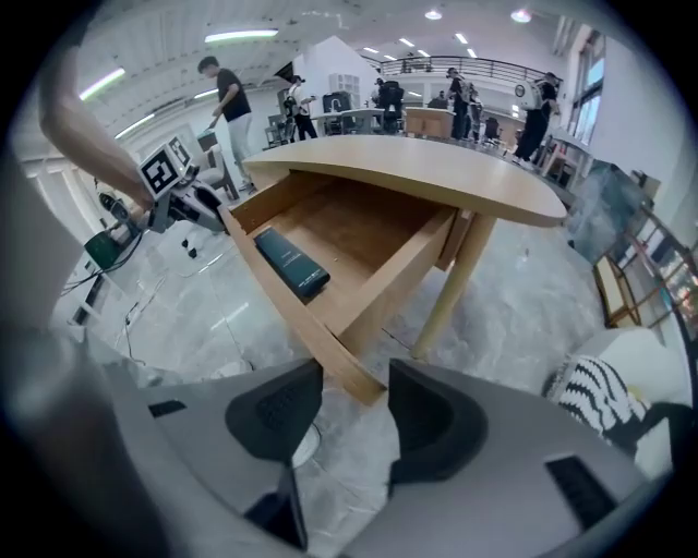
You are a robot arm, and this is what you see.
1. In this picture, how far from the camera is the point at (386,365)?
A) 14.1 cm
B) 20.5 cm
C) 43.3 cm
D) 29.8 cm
C
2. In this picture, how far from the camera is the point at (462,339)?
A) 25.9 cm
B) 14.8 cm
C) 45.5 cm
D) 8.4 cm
C
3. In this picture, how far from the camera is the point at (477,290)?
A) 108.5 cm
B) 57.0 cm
B
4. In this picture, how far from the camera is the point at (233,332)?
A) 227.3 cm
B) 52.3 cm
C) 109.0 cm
B
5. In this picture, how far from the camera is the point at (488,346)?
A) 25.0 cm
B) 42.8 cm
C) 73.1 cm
B
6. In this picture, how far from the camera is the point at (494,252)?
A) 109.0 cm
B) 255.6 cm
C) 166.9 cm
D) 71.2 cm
D
